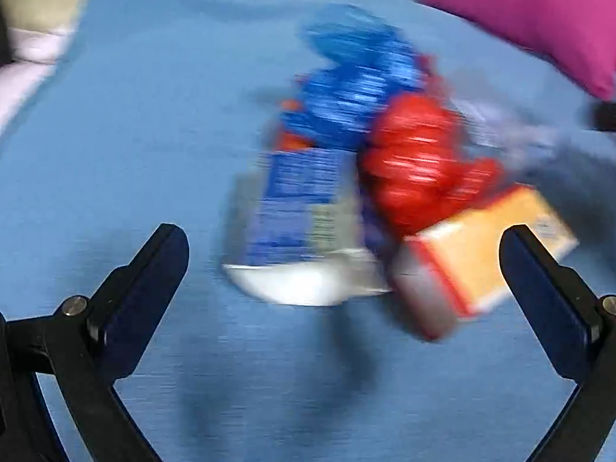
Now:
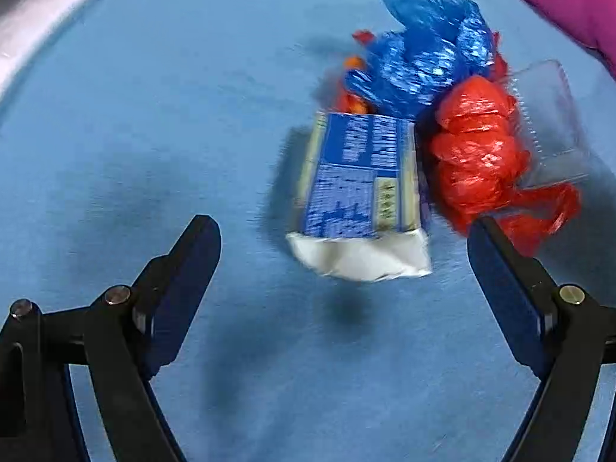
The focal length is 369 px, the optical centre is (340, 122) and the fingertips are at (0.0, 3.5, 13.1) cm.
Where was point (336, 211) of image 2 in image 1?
[276, 240]
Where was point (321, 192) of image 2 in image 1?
[261, 225]
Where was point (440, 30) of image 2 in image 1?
[364, 59]
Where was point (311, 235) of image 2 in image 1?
[256, 265]
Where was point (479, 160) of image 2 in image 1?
[410, 174]
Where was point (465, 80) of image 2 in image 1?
[394, 103]
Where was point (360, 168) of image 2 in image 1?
[297, 198]
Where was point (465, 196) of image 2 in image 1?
[400, 210]
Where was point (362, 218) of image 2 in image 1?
[302, 244]
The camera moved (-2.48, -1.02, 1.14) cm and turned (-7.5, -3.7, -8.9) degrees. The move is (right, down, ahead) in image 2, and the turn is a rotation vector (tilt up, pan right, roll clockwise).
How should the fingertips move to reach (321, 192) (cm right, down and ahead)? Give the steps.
In image 1: (261, 225)
Lens distortion: too large to triangulate
Depth by eye ≈ 16.7 cm
Right of the camera = (x - centre x) * depth / focal length = (321 - 340) * 16.7 / 369 = -0.9 cm
Down from the camera = (y - centre y) * depth / focal length = (192 - 122) * 16.7 / 369 = 3.2 cm
From the fingertips = (right, down, depth) - fingertips = (-0.9, 3.2, 16.7) - (0.0, 3.5, 13.1) = (-0.9, -0.3, 3.6) cm
Between the fingers? no
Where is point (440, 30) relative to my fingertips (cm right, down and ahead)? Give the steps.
In image 1: (364, 59)
Lens distortion: too large to triangulate
Depth by eye ≈ 22.9 cm
Right of the camera ≈ 6.5 cm
Down from the camera ≈ -6.0 cm
From the fingertips = (right, down, depth) - fingertips = (6.5, -6.0, 22.9) - (0.0, 3.5, 13.1) = (6.5, -9.5, 9.8) cm
Between the fingers? no
